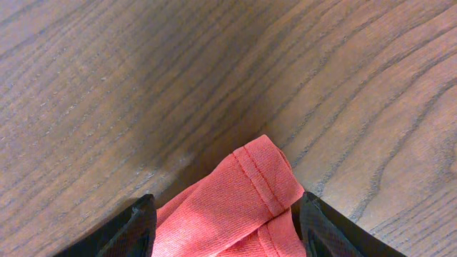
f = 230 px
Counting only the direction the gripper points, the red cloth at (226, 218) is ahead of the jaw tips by 7 mm.
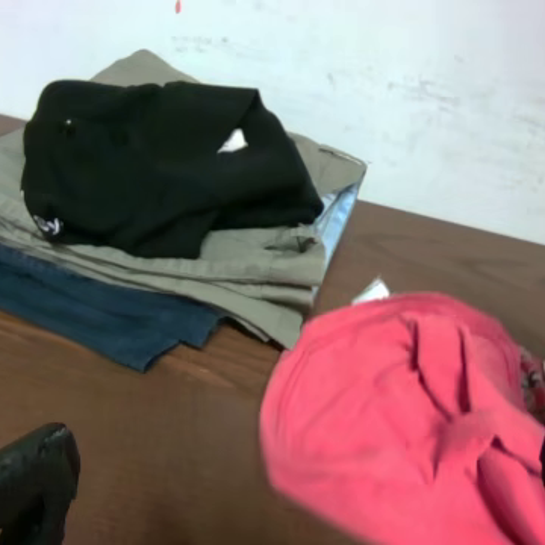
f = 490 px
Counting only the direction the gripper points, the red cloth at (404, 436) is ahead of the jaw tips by 142 mm.
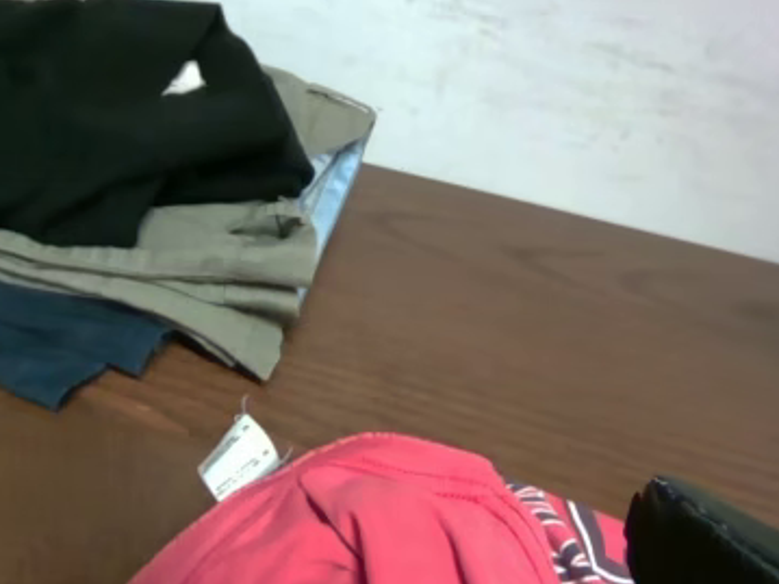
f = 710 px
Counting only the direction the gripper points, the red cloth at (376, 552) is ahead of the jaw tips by 103 mm.
